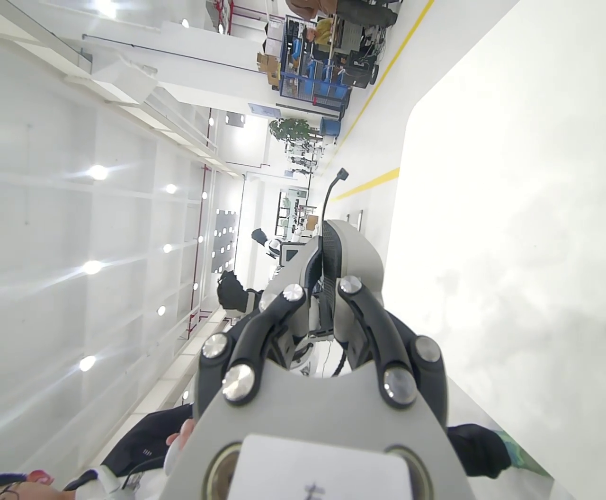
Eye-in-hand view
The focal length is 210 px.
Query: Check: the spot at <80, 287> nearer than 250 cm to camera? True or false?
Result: false
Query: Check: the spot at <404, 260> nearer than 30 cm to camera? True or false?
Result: false
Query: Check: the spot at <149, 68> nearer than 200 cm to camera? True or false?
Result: false
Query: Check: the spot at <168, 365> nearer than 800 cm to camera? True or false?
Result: true
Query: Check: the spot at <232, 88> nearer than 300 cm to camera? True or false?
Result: false
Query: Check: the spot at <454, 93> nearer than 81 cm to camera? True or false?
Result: true
